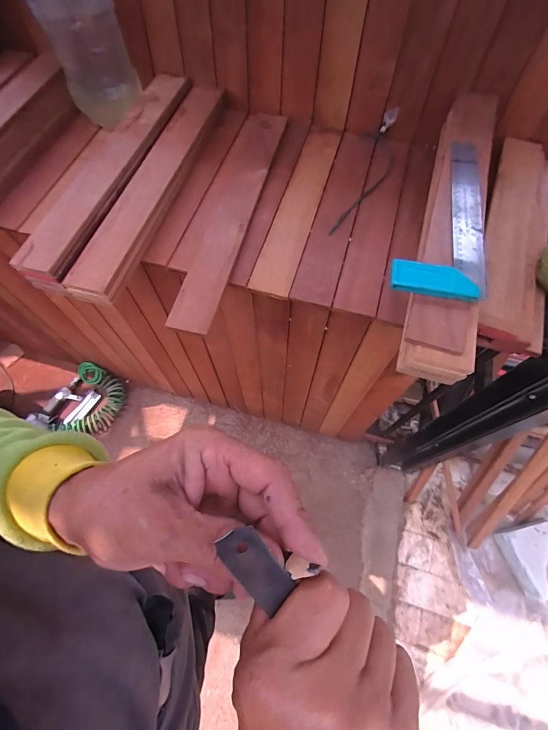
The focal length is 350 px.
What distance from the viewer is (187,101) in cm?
67.8

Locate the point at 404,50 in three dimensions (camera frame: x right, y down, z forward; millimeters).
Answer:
(212, -513, 573)

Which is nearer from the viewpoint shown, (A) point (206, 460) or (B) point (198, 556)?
(B) point (198, 556)

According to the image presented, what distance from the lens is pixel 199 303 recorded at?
507 mm

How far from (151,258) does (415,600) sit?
1.21 metres

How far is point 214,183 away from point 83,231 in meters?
0.23

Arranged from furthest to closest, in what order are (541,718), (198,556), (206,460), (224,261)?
1. (541,718)
2. (224,261)
3. (206,460)
4. (198,556)

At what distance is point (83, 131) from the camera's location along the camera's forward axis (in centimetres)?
71.0

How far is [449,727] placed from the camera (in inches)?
37.70

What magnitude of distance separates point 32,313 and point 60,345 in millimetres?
222

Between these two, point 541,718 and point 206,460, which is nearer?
point 206,460

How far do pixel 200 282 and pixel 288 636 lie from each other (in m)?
0.47

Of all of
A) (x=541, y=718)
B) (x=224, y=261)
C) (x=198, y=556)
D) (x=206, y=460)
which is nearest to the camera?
(x=198, y=556)

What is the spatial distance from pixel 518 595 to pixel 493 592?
6.7 cm

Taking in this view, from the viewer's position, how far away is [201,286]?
1.723 ft

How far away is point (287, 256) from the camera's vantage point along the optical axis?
56.1 cm

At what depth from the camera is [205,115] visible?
0.68 meters

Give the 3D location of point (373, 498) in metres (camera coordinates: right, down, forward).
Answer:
(0.332, 0.445, 1.178)

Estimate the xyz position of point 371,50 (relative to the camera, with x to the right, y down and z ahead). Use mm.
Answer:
(162, -524, 586)

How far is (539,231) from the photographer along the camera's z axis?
54.4 centimetres

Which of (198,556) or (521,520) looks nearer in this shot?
(198,556)

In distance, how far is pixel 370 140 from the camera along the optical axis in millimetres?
684

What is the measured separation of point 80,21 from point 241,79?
27.7 centimetres
